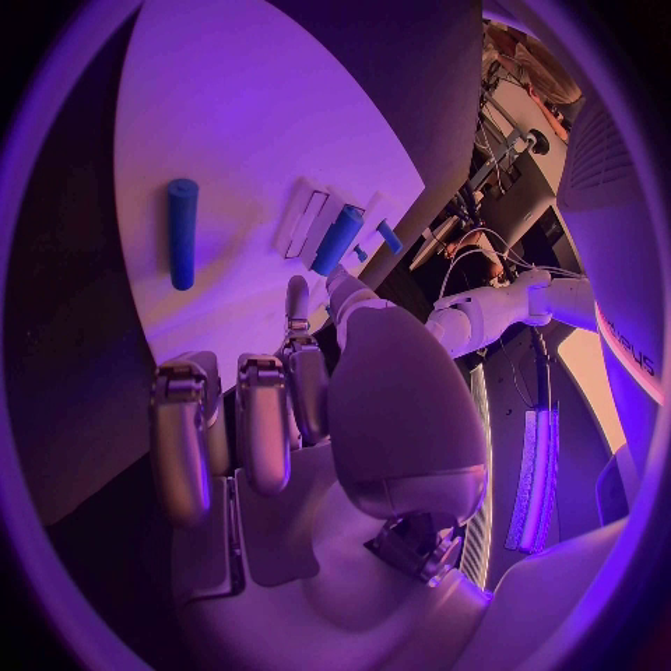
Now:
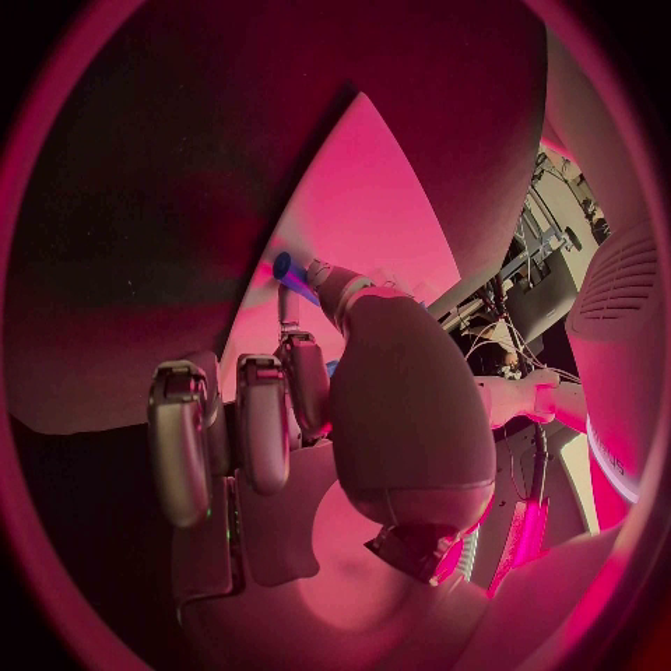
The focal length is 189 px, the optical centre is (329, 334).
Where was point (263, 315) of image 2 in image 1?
[167, 297]
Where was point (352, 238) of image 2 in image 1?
[235, 144]
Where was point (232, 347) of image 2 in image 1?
[158, 349]
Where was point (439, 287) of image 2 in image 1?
[401, 199]
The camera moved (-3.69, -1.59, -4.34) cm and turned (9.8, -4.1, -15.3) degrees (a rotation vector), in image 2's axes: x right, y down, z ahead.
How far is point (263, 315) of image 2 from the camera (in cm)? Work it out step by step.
Match in image 1: (167, 297)
Lens distortion: too large to triangulate
Estimated depth ≈ 15.0 cm
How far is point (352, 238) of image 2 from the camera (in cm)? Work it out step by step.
Match in image 1: (235, 144)
Lens distortion: too large to triangulate
Estimated depth ≈ 12.5 cm
